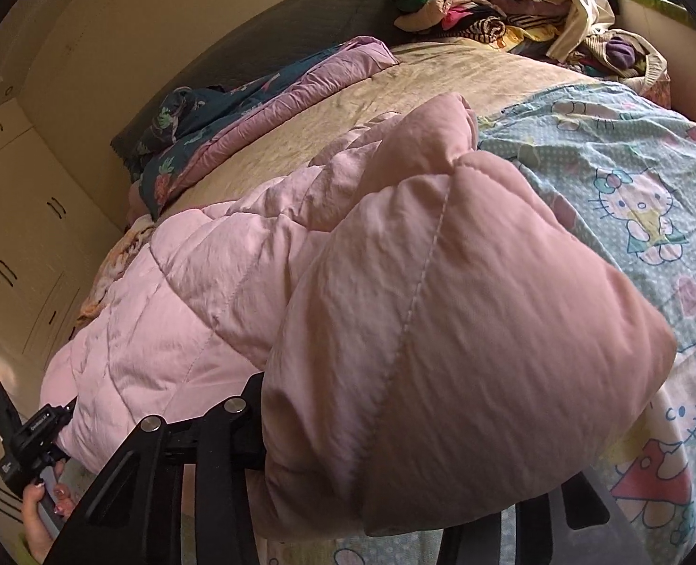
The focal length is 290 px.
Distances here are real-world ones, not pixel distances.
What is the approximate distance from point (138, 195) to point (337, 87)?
1.08 m

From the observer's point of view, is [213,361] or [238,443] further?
[213,361]

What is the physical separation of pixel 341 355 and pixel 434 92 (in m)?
0.57

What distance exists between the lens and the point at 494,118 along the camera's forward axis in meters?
0.30

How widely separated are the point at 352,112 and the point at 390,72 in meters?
0.31

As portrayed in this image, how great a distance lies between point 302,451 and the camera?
61 mm

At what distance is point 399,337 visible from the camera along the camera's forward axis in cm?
6.0

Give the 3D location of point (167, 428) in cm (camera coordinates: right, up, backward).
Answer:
(-5.6, -4.6, -6.9)

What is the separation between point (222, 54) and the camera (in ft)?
4.01

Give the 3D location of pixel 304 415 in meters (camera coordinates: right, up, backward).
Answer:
(-0.010, -0.032, -0.063)

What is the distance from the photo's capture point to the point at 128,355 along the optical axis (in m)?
0.14

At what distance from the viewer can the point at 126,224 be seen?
208.3cm

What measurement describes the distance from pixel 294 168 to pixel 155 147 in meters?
1.10

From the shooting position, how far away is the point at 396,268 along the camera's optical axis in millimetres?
68

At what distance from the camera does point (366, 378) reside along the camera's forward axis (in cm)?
6.1

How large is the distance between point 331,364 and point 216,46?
203.4 cm

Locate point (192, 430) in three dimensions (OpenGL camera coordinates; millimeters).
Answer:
(-47, -45, -70)

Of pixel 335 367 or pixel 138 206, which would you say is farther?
pixel 138 206

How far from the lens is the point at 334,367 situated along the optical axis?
0.06 m

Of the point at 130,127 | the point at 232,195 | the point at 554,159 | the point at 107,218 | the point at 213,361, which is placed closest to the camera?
the point at 213,361

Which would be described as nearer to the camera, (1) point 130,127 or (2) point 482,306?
(2) point 482,306

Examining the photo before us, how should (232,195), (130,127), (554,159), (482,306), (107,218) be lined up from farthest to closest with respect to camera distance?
1. (107,218)
2. (130,127)
3. (232,195)
4. (554,159)
5. (482,306)

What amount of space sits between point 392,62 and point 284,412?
107.8 cm
